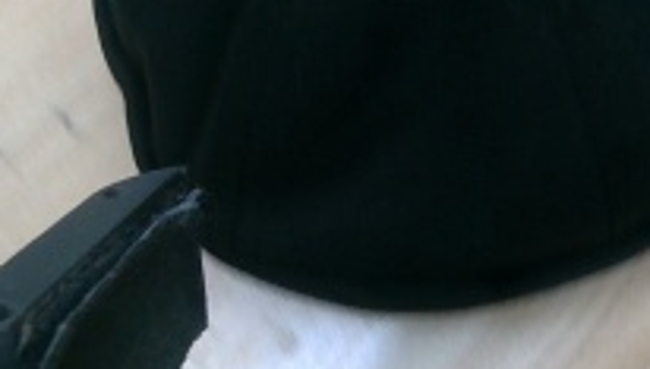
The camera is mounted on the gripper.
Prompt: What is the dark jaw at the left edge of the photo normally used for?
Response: It is used for gripping and holding objects.

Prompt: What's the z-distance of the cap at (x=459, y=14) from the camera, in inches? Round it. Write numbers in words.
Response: Five inches.

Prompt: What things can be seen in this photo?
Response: A black cloth item that looks like a cap, a dark gripper finger, and a pale wood-like surface.

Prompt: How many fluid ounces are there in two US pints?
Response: There are 32 US fluid ounces in two US pints.

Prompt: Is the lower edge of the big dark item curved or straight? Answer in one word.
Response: Curved

